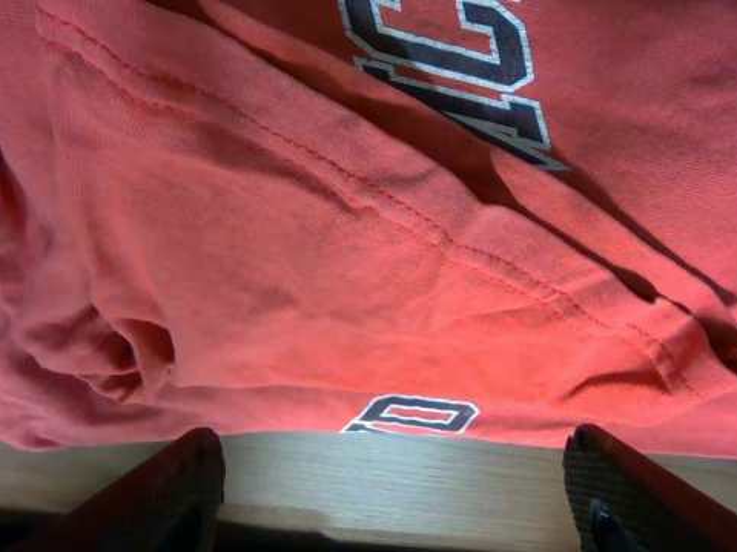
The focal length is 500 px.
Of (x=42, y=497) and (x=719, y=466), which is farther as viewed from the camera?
(x=42, y=497)

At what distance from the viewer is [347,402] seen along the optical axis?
20.3 centimetres

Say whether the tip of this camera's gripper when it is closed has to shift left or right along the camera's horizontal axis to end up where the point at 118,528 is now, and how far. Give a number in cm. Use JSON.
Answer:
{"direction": "left", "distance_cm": 3.6}

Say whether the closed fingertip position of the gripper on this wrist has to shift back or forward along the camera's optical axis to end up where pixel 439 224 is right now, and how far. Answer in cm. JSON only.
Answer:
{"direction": "forward", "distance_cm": 3.4}

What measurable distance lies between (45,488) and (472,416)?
0.239 m

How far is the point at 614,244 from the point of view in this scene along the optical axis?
0.431 feet

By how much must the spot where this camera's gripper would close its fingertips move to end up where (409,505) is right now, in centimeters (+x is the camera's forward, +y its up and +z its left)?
(18.0, -9.4, -1.8)

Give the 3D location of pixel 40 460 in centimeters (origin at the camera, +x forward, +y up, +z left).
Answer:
(26.3, -9.5, 16.8)

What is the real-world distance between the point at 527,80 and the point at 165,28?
0.085m

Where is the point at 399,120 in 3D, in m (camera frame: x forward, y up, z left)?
(0.122, 0.038, -0.008)

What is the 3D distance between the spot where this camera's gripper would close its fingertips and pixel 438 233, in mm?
59

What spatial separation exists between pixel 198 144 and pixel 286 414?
0.413 feet

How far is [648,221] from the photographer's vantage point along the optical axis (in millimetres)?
126

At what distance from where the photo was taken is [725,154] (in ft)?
0.377

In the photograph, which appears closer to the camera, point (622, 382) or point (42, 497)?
point (622, 382)

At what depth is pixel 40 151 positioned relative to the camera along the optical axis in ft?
0.447

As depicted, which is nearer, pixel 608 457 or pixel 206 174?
pixel 608 457

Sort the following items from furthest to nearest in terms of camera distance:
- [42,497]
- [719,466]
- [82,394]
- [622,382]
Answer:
[42,497]
[719,466]
[82,394]
[622,382]

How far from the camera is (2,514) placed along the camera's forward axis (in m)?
0.300

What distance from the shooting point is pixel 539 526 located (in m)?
0.285

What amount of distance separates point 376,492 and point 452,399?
0.346 ft

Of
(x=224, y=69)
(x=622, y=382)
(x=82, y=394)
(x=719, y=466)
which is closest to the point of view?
(x=224, y=69)

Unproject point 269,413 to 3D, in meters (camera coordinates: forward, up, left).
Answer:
(0.209, -0.057, 0.041)

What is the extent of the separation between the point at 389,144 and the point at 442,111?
16 mm

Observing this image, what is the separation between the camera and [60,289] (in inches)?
6.25

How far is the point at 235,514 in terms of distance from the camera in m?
0.290
